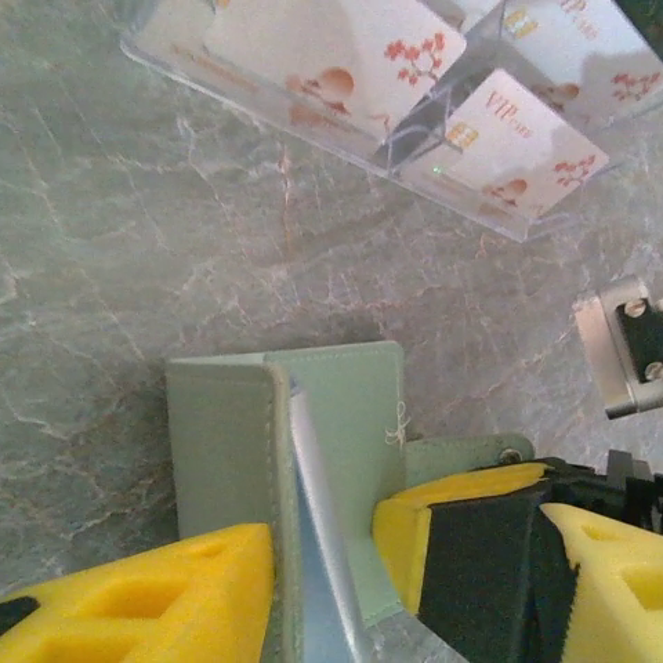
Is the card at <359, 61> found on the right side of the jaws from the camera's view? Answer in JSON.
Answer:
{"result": false}
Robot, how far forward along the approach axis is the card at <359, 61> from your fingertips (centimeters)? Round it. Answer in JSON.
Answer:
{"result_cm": 12}
